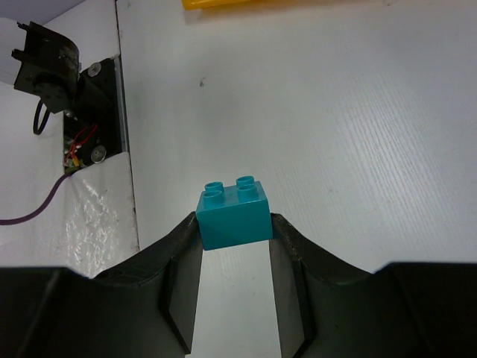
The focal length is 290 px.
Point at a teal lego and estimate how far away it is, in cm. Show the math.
Location: (232, 214)
Edge pixels: (196, 218), (268, 205)
Apparent size = √((268 - 196)² + (218 - 205)²) = 73 px
Physical size ≈ 3.2 cm
Depth = focal length × physical size / apparent size = 290 × 3.2 / 73 = 12.7 cm
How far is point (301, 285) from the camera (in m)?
0.07
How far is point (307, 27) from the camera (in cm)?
41.2
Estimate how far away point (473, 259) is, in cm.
27.4
